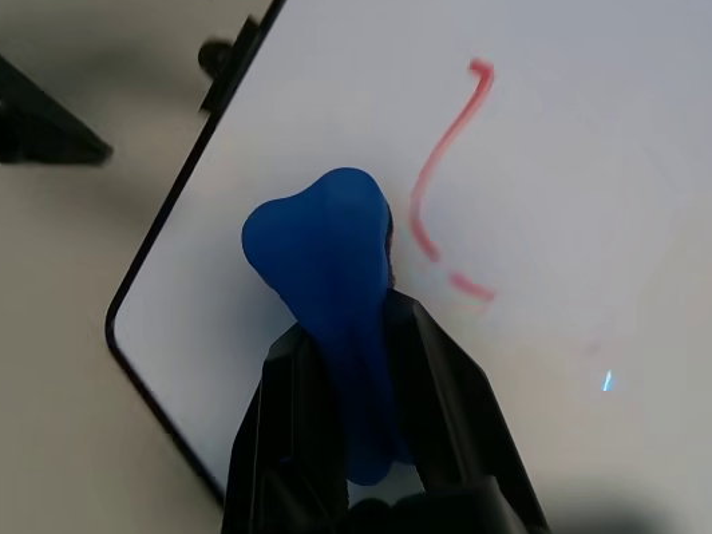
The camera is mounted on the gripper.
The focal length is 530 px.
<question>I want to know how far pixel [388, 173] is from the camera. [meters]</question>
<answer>It's about 0.147 m away.</answer>
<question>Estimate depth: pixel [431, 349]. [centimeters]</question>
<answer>Looks like 9.9 cm.</answer>
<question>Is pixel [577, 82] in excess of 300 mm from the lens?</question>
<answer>Nope.</answer>
